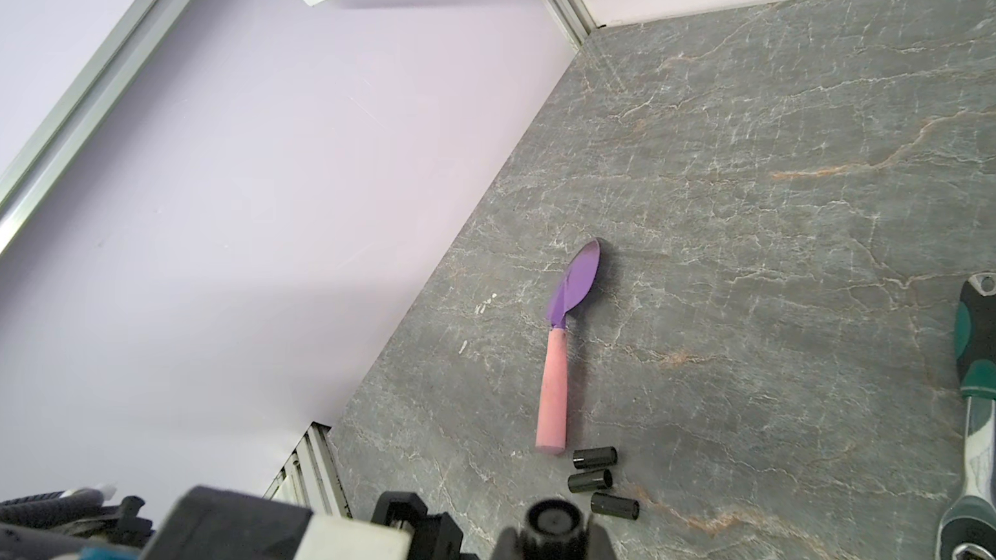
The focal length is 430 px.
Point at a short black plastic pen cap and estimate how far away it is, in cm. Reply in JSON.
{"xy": [591, 481], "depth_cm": 33.1}
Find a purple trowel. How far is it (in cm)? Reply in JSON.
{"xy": [578, 279], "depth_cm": 41.7}
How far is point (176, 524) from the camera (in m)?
0.08
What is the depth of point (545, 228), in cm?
52.2
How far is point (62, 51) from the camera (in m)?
0.40
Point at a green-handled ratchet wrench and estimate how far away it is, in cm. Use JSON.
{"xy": [974, 540], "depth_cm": 19.7}
